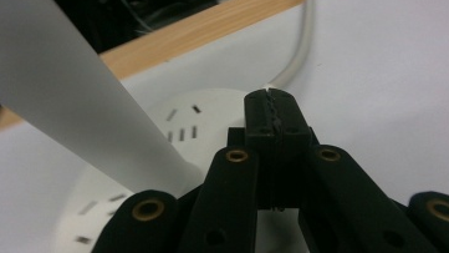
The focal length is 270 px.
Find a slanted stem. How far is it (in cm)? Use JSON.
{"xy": [71, 90], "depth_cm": 6.2}
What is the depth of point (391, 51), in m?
0.167
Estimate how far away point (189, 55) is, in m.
0.226
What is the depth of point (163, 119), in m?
0.143
